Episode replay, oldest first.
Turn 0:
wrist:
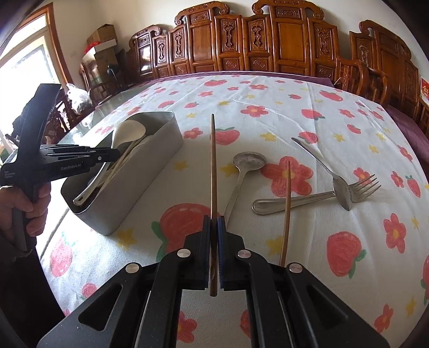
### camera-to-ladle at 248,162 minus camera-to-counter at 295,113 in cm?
-7.6 cm.

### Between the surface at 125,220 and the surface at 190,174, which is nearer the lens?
The surface at 125,220.

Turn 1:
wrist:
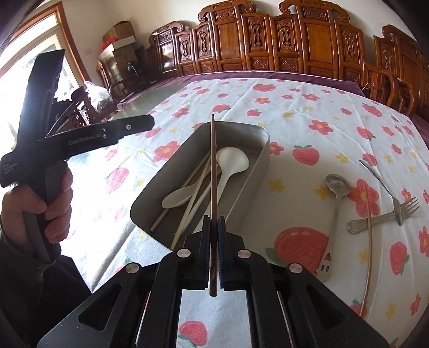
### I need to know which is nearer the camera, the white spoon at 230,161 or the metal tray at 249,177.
The metal tray.

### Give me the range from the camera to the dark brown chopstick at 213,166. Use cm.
15.6 cm.

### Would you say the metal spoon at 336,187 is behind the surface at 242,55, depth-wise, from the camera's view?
No.

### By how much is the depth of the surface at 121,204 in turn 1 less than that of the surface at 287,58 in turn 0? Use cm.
54.7 cm.

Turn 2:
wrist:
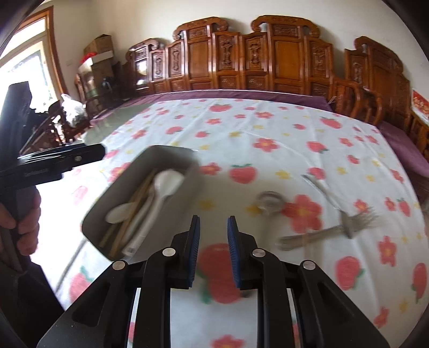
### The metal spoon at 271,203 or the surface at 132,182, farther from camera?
The surface at 132,182.

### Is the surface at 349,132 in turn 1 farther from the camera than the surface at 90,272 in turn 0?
Yes.

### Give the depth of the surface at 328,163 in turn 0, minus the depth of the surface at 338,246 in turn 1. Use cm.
4.6 cm.

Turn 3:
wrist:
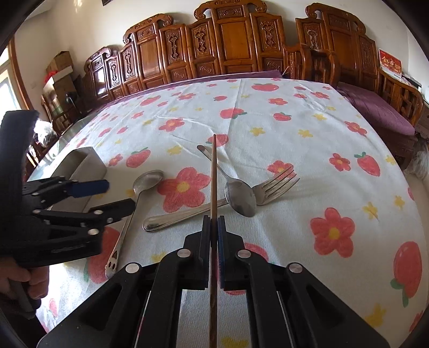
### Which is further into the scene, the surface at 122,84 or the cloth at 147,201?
The surface at 122,84.

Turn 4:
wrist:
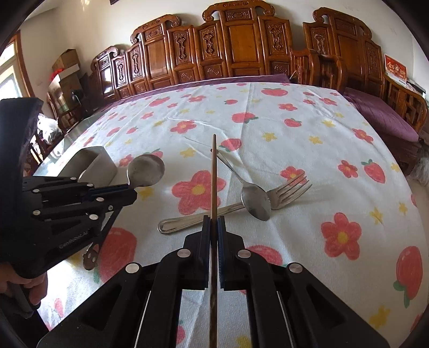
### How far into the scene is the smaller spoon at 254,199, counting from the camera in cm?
17.3 cm.

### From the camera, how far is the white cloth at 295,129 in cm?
26.5 cm.

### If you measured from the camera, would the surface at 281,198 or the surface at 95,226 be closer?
The surface at 95,226.

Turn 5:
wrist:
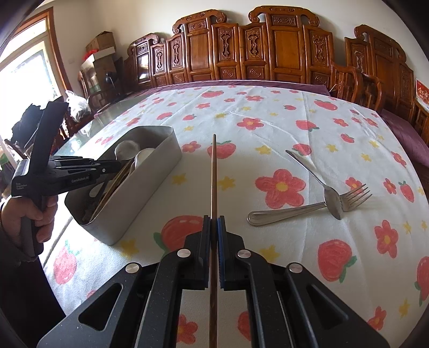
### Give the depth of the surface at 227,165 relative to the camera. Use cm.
25.4 cm.

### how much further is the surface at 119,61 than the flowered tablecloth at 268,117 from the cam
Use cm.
107.3 cm.

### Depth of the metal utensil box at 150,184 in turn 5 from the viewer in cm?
22.6 cm.

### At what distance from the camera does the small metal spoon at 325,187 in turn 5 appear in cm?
17.5 cm.

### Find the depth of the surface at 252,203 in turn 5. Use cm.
19.9 cm.

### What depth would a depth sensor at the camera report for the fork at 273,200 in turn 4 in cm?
17.5 cm.

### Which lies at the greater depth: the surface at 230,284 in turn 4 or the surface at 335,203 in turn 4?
The surface at 335,203 in turn 4.

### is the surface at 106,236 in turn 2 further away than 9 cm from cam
Yes.

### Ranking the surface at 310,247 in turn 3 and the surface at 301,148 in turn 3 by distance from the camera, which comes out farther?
The surface at 301,148 in turn 3.

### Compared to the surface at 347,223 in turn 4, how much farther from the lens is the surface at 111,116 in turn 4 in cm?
43.3 cm.

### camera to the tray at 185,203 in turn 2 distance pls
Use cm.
23.9 cm.

